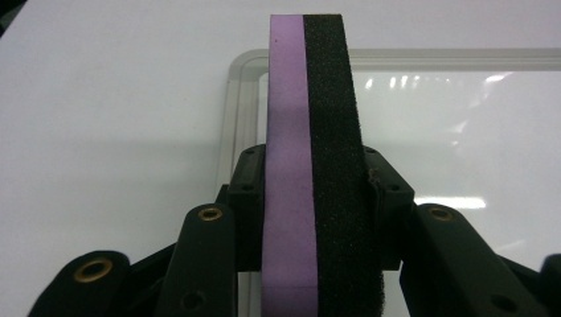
**Question:** As seen in the photo, which lies farther from the camera: the point at [187, 66] or the point at [442, 177]? Use a full sentence.
**Answer:** Checking the point at [187, 66] against the point at [442, 177], the farther from the camera turns out to be the point at [187, 66].

**Question:** For this image, determine the depth of the point at [478, 83]. I need it in m. Use a full sentence.
**Answer:** The point at [478, 83] has a depth from the camera of 0.156 m.

**Question:** the point at [390, 86] or the point at [122, 214] nearer to camera
Use a full sentence.
**Answer:** Of the point at [390, 86] and the point at [122, 214], the shallower in depth is the point at [122, 214].

